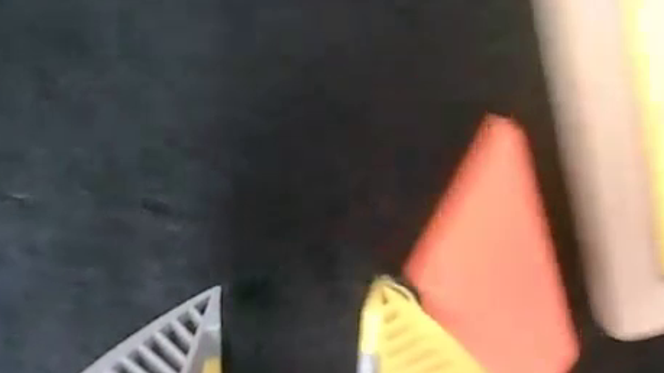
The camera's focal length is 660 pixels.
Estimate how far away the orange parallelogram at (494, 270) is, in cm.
12.5
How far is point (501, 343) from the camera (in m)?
0.131
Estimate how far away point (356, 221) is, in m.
0.124
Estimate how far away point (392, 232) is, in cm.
12.4
